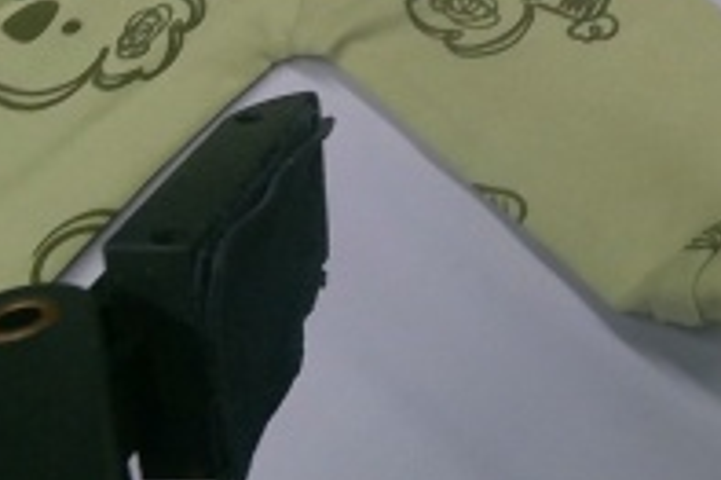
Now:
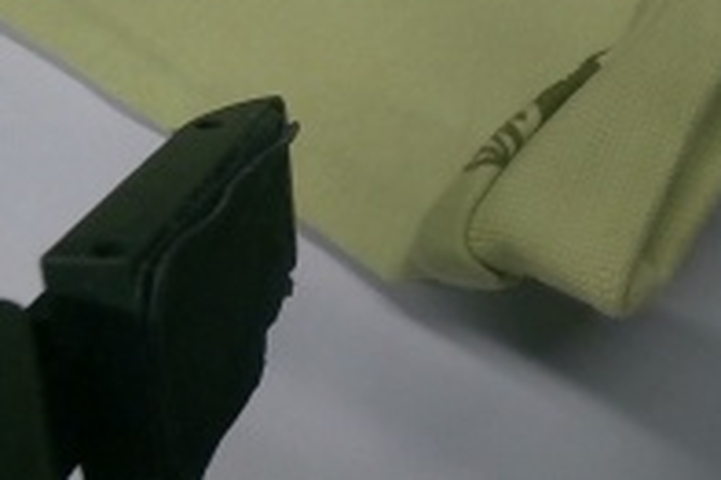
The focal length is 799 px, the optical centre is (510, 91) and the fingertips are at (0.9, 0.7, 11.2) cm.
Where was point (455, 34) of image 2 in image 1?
[666, 164]
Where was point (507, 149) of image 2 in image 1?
[716, 241]
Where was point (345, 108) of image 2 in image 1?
[593, 194]
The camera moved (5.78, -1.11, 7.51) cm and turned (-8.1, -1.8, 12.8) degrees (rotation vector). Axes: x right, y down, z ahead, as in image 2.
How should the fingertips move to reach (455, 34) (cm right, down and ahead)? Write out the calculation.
Match in image 1: (666, 164)
Lens distortion: small
With the camera's turn undone = (666, 164) rotated by (8.1, 1.8, -12.8) degrees = (692, 12)
Parallax in x = 692 − 455 = 237 px
Pixels from centre = 692 − 510 = 182 px
Depth = (focal length × move right − pixels from centre × move ahead) / parallax = (799 × 5.78 − 182 × 7.51) / 237 = (4618.22 − 1366.82) / 237 = 3251.4 / 237 = 13.7 cm
Right of the camera = (x − centre x) × depth / focal length = (455 − 510) × 13.7 / 799 = -0.9 cm
Down from the camera = (y − centre y) × depth / focal length = (34 − 91) × 13.7 / 799 = -1.0 cm
From the fingertips = (right, down, depth) − fingertips = (-0.9, -1.0, 13.7) − (0.9, 0.7, 11.2) = (-1.8, -1.7, 2.5) cm
Is that point where the fingertips would close? no
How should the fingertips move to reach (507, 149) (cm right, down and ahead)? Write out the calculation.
Match in image 1: (716, 241)
Lens distortion: small
With the camera's turn undone = (716, 241) rotated by (8.1, 1.8, -12.8) degrees = (756, 76)
Parallax in x = 756 − 507 = 249 px
Pixels from centre = 756 − 510 = 246 px
Depth = (focal length × move right − pixels from centre × move ahead) / parallax = (799 × 5.78 − 246 × 7.51) / 249 = (4618.22 − 1847.46) / 249 = 2770.76 / 249 = 11.1 cm
Right of the camera = (x − centre x) × depth / focal length = (507 − 510) × 11.1 / 799 = 0.0 cm
Down from the camera = (y − centre y) × depth / focal length = (149 − 91) × 11.1 / 799 = 0.8 cm
From the fingertips = (right, down, depth) − fingertips = (0.0, 0.8, 11.1) − (0.9, 0.7, 11.2) = (-0.9, 0.1, -0.1) cm
Is that point where the fingertips would close? yes
